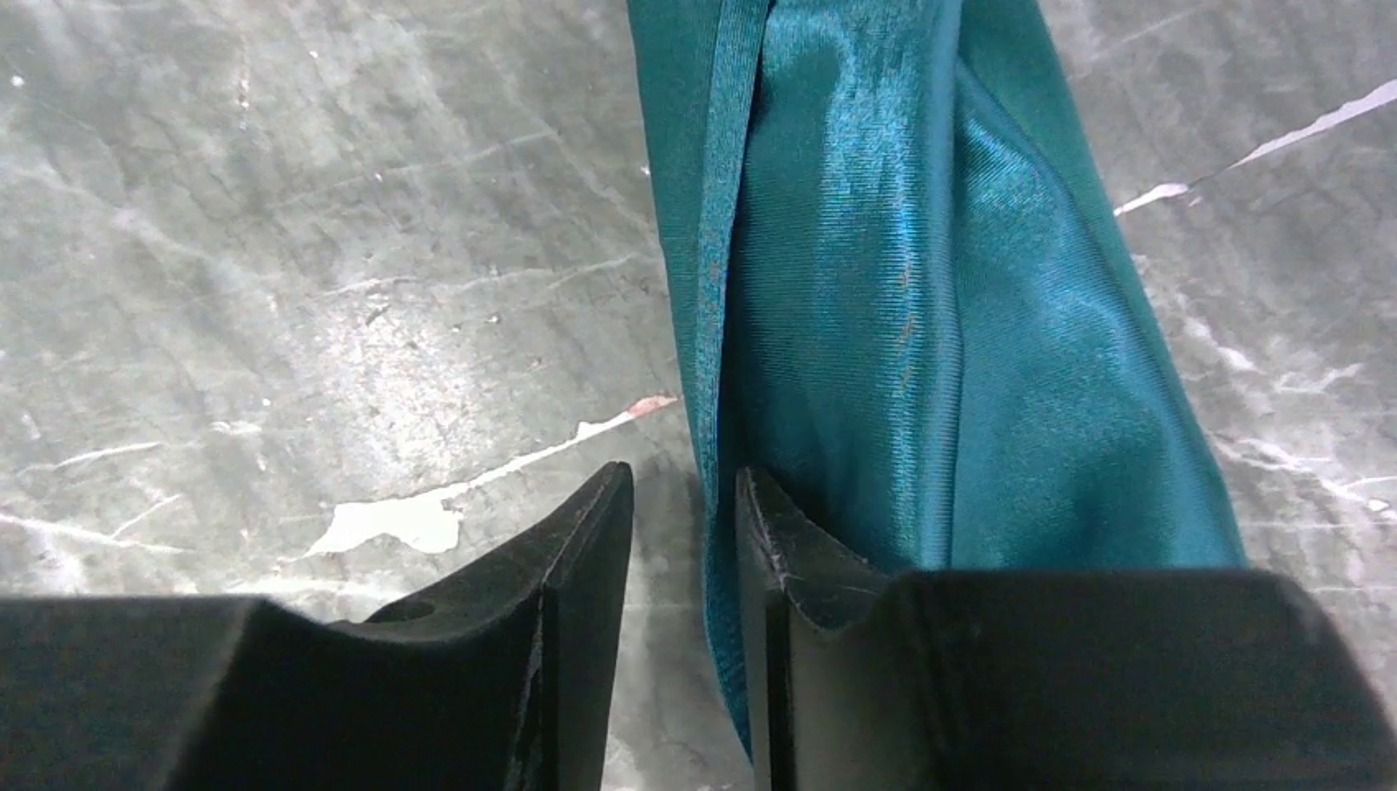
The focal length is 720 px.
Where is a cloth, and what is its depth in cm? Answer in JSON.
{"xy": [923, 355], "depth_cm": 12.1}
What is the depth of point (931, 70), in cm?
12.6
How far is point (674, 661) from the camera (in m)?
0.16
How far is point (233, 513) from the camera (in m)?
0.16
